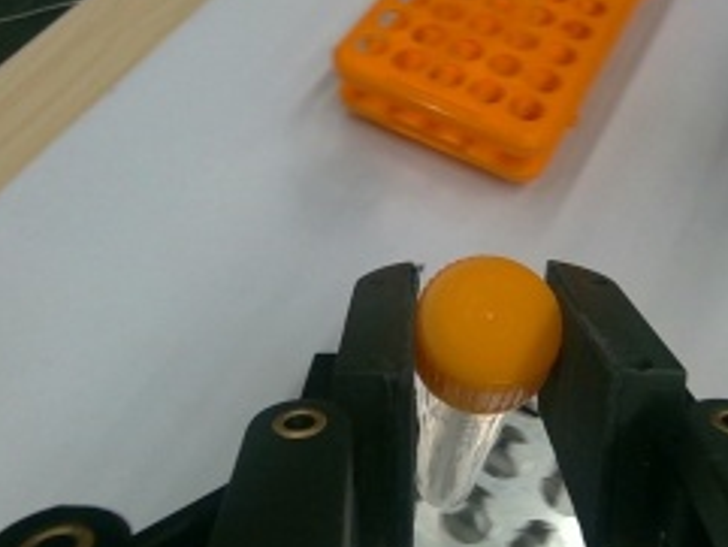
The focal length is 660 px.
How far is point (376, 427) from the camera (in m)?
0.075
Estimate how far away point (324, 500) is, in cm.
6.0
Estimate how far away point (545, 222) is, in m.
0.353
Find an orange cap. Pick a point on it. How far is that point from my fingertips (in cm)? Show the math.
Where the fingertips would meet: pixel (476, 318), depth ~ 11.4 cm
Orange cap: pixel (487, 315), depth ~ 8.5 cm
Ahead = object depth - fingertip depth = 8.5 - 11.4 = -2.9 cm
Right of the fingertips ~ -0.1 cm
Down from the fingertips ~ -0.2 cm
Total distance = sqrt(ahead**2 + right**2 + down**2) = sqrt((-2.9)**2 + (-0.1)**2 + (-0.2)**2) = 2.9 cm
